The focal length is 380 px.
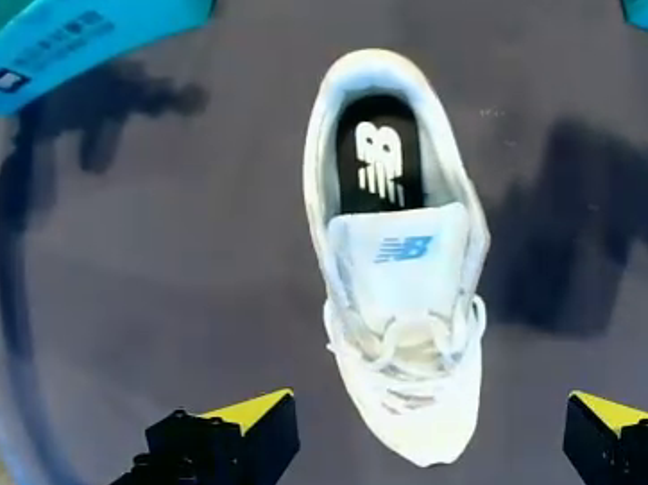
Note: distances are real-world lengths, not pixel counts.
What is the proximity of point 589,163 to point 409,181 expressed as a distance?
0.539ft

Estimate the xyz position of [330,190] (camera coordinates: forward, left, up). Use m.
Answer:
(0.232, -0.003, 0.032)

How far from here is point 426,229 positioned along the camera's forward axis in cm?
16.3

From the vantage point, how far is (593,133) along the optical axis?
25.1cm

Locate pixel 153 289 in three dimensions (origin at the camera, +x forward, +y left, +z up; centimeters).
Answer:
(32.8, 16.4, -4.0)

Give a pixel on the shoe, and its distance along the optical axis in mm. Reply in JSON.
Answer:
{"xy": [394, 287], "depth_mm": 181}

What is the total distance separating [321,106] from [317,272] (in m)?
0.14

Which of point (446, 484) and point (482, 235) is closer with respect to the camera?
point (482, 235)

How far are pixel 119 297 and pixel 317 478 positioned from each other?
25.7cm

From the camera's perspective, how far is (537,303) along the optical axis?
26.6cm

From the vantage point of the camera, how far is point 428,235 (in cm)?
16.4

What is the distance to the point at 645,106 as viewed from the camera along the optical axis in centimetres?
23.7

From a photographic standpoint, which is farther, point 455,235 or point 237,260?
point 237,260

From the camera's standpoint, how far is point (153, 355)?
1.091 ft

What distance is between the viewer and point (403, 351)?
7.80 inches

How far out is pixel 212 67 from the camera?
310 millimetres

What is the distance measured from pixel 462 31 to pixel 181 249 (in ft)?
0.99
